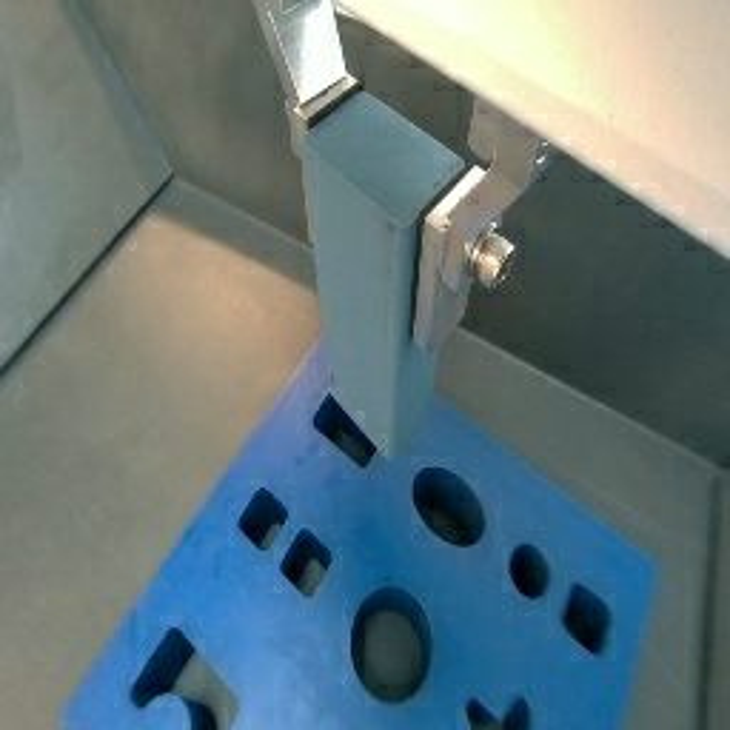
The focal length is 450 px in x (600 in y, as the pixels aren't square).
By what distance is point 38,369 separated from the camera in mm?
363

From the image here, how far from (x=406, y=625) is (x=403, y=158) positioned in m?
0.231

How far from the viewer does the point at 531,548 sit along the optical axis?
0.252 meters

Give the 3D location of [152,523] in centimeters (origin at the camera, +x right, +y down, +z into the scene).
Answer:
(-14.3, 8.3, 30.9)

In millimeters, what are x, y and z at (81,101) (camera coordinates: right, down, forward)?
(-258, -185, 412)

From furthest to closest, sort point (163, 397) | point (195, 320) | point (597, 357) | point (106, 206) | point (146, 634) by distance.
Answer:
point (106, 206) → point (195, 320) → point (163, 397) → point (597, 357) → point (146, 634)

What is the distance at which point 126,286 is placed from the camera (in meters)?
0.400

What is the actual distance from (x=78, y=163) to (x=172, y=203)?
0.083 m

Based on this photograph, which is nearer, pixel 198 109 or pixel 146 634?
pixel 146 634

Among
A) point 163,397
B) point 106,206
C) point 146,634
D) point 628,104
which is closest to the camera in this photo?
point 628,104

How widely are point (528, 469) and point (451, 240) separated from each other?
195 mm

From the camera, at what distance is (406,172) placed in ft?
0.371

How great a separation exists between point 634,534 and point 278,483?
243 millimetres

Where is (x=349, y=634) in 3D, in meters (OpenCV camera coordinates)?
(-0.004, 0.106, 0.233)

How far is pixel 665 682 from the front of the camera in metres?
0.265

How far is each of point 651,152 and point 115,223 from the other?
45.7cm

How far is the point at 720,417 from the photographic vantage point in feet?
1.000

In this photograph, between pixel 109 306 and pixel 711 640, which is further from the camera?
pixel 109 306

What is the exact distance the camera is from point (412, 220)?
0.108 meters

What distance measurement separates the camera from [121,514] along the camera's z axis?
312mm

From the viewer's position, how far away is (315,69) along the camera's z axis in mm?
119

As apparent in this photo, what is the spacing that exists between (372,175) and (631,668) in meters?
0.232

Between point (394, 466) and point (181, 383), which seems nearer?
point (394, 466)
